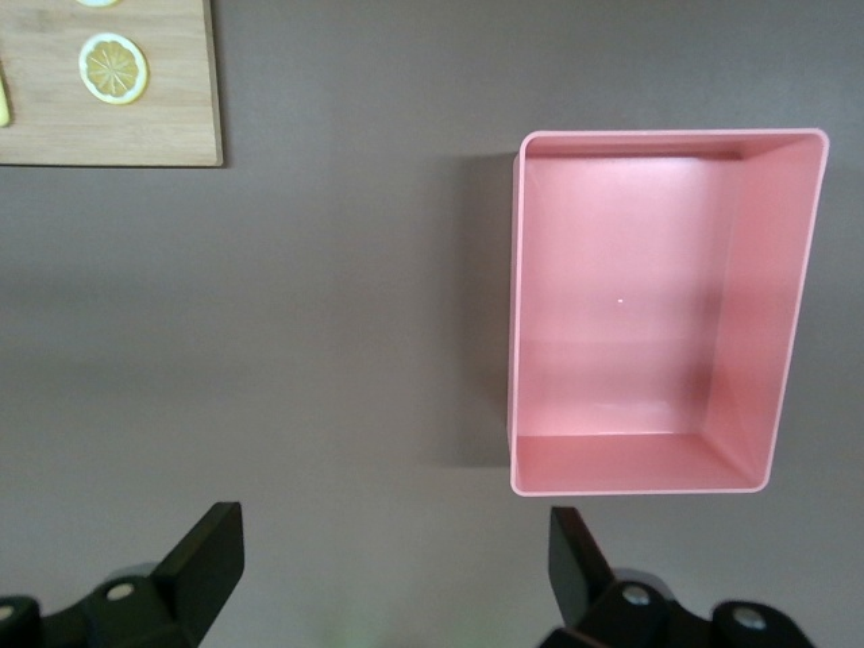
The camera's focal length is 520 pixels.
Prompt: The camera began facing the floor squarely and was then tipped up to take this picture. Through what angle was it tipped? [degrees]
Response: 15

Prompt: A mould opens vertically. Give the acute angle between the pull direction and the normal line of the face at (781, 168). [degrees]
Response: 88

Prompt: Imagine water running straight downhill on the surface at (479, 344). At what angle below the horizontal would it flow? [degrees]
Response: 0

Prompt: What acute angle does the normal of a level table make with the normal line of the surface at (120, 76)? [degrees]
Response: 0

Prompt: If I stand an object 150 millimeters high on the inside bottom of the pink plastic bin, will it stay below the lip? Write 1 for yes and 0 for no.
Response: 0

